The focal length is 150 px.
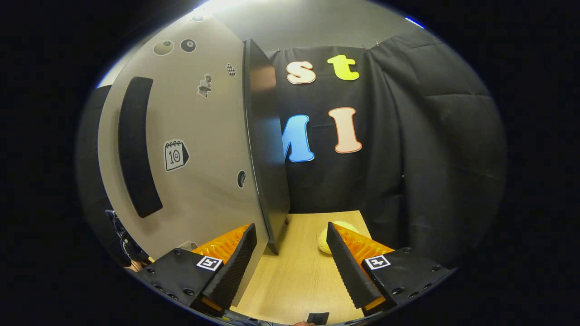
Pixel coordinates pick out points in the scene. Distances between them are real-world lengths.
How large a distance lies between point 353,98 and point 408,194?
70.5 cm

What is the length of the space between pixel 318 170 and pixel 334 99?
1.588ft

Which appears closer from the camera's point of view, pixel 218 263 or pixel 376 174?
pixel 218 263

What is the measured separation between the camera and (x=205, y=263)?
0.194 ft

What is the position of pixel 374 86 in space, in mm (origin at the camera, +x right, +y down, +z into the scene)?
(519, -571, 676)

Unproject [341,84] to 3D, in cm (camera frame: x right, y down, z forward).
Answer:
(30.8, -57.1, 72.7)

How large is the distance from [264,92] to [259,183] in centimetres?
33.0

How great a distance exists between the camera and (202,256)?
67 mm

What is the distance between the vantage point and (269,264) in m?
0.398

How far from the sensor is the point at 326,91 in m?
0.746

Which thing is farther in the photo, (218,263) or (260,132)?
(260,132)

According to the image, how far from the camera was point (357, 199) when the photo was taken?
80.4 cm

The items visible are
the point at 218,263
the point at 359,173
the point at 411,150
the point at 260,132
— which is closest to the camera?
the point at 218,263

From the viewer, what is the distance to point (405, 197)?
2.068 ft

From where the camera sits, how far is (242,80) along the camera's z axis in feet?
0.989

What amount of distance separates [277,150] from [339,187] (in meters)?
0.481

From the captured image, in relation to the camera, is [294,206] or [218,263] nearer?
[218,263]

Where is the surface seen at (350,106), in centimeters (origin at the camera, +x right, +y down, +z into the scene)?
(34.8, -39.9, 73.4)

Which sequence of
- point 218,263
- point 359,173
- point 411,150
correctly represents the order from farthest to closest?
point 359,173 > point 411,150 > point 218,263

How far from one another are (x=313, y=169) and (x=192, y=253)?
0.766m

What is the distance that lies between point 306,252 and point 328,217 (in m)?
0.299

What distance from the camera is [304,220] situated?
700mm

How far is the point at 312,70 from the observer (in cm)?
74.6
